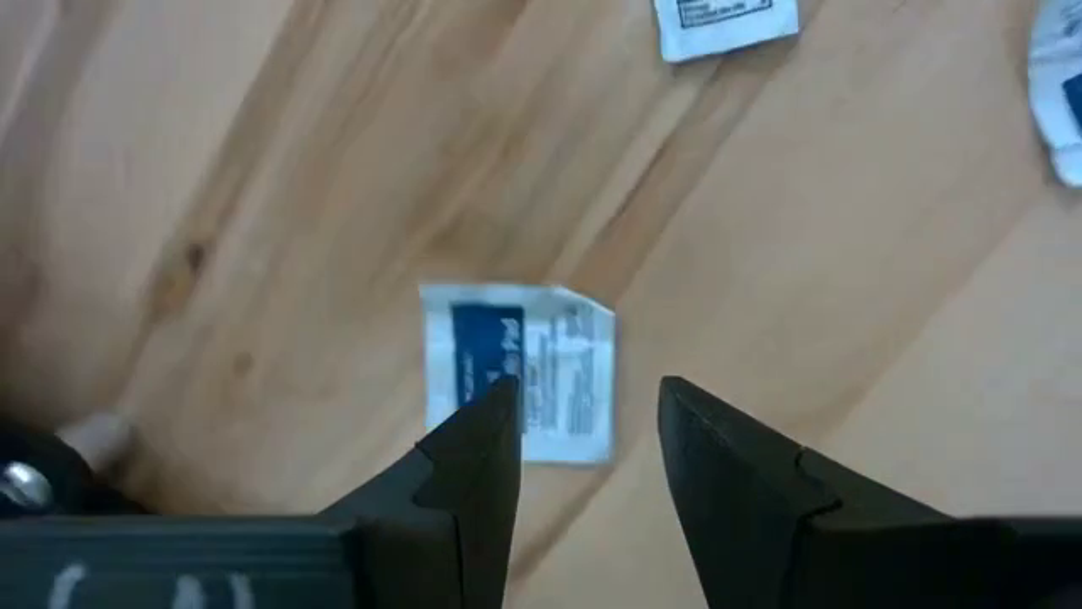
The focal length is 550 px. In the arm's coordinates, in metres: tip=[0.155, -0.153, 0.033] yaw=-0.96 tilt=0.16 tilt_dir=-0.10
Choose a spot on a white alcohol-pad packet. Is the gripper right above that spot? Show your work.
White alcohol-pad packet: at (531, 332)
Where the gripper would land: (564, 342)
Gap right in the image ≈ -0.009 m
Gap up in the image ≈ 0.003 m
Image right, in the arm's axes = (cos(yaw), sin(yaw)) = (cos(-0.96), sin(-0.96)) = (0.574, -0.819)
Image up, in the arm's axes = (-sin(yaw), cos(yaw)) = (0.819, 0.574)
Move = gap right × image right + gap up × image up = -0.009 × (0.574, -0.819) + 0.003 × (0.819, 0.574) = (-0.003, 0.009) m
New position = tip + move = (0.155, -0.153) + (-0.003, 0.009) = (0.152, -0.144) m
Distance to move = √((-0.003)² + 0.009²) = 0.009 m
Lined up (within 0.02 m)? 0.009 < 0.02, so yes
